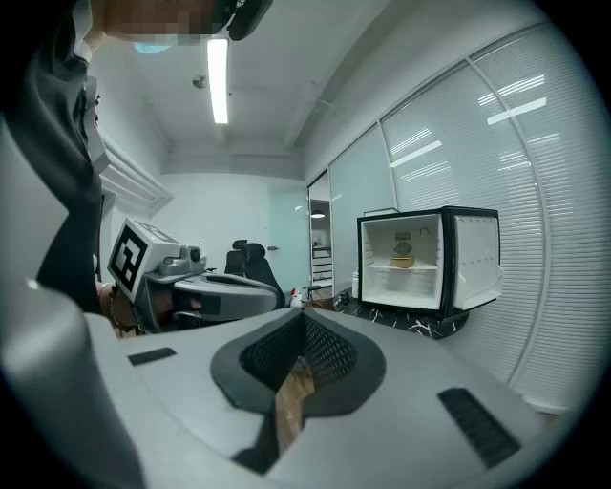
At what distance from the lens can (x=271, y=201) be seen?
2.745m

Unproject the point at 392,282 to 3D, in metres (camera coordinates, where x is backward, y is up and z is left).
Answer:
(-0.788, -0.256, -0.534)

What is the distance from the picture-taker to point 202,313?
10.0 centimetres

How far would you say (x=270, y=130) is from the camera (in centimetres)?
245.9

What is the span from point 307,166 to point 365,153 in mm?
1658

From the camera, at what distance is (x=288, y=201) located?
9.467ft

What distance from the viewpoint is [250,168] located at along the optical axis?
2.617 m

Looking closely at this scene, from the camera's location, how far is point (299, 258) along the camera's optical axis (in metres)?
2.872

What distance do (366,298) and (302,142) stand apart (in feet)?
11.148

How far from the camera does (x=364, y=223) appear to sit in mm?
722

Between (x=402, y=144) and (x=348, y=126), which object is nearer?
(x=402, y=144)

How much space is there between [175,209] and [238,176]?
1.328 m

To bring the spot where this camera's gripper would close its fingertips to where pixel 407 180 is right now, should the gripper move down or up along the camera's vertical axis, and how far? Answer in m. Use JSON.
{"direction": "up", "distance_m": 0.584}

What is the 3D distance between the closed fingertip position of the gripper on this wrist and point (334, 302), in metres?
0.816

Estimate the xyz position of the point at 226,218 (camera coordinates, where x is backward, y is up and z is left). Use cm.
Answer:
(-240.6, 40.1, 142.7)

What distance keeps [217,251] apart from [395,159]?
2.856 metres

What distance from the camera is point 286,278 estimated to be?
273.5 cm

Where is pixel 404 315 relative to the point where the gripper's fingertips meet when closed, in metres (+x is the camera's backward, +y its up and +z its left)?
(-0.457, -0.306, -0.477)

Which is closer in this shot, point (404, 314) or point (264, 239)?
point (404, 314)

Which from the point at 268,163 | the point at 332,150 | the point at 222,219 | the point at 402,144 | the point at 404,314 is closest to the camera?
the point at 404,314

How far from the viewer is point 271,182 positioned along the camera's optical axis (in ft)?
9.096

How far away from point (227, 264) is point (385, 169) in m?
2.656

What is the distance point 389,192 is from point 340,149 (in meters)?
1.116

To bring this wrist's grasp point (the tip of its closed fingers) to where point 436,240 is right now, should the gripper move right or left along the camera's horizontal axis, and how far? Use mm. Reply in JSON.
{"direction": "right", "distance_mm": 649}

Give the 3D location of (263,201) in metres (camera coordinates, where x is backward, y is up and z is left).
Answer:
(-2.680, 0.744, 0.825)

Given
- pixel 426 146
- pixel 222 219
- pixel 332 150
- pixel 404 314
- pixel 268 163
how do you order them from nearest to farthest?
pixel 404 314 < pixel 426 146 < pixel 332 150 < pixel 222 219 < pixel 268 163

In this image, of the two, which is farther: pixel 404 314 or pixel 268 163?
pixel 268 163
